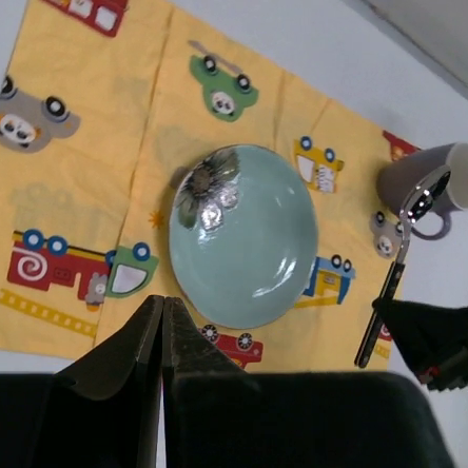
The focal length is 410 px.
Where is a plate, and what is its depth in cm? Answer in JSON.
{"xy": [242, 220], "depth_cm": 45.7}
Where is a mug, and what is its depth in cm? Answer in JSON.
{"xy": [397, 179], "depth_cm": 53.4}
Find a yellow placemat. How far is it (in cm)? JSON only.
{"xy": [102, 115], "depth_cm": 38.7}
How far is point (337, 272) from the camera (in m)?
0.53
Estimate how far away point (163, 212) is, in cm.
41.6
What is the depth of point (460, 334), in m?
0.34
